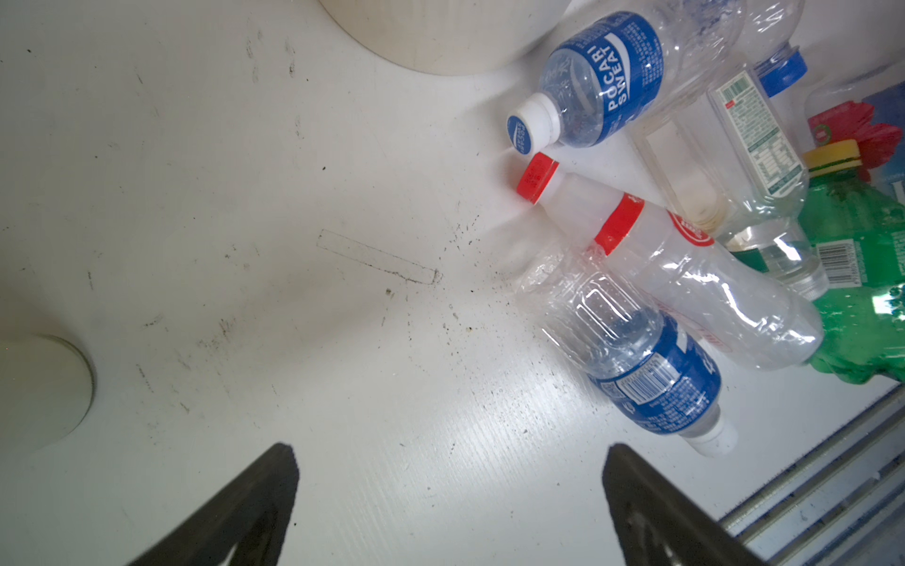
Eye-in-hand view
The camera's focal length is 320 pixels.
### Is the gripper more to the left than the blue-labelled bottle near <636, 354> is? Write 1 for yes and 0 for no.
1

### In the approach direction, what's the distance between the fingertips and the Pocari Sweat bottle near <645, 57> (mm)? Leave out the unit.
155

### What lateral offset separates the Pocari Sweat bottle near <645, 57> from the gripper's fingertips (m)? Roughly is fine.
right: 0.11

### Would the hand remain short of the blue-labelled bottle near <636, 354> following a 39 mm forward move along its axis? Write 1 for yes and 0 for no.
1

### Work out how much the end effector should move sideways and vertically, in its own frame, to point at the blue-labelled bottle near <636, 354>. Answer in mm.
right: 105 / down: 27

